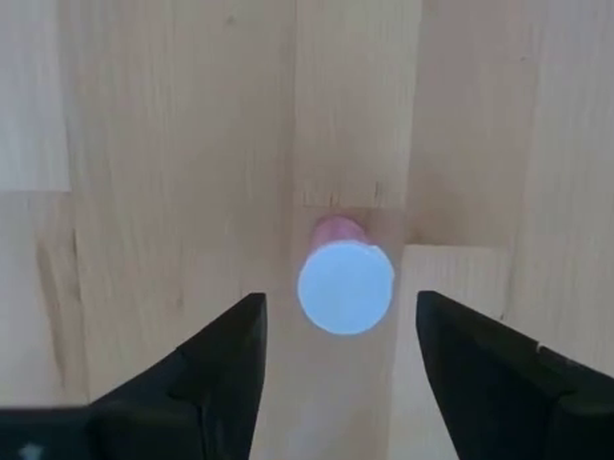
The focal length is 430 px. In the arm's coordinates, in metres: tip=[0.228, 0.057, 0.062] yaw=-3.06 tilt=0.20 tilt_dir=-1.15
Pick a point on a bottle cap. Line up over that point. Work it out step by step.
Bottle cap: at (345, 288)
Spot straight below the gripper: (344, 296)
Gap right in the picture ≈ 0.000 m
Gap up in the picture ≈ 0.002 m
Picture right, in the arm's axes = (cos(yaw), sin(yaw)) = (cos(-3.06), sin(-3.06)) = (-0.997, -0.082)
Picture up, in the arm's axes = (-sin(yaw), cos(yaw)) = (0.082, -0.997)
Move = gap right × picture right + gap up × picture up = 0.000 × (-0.997, -0.082) + 0.002 × (0.082, -0.997) = (0.000, -0.002) m
New position = tip + move = (0.228, 0.057) + (0.000, -0.002) = (0.228, 0.055) m
Distance to move = √(0.000² + (-0.002)²) = 0.002 m
Lined up already (within 0.02 m)? 0.002 < 0.02, so yes
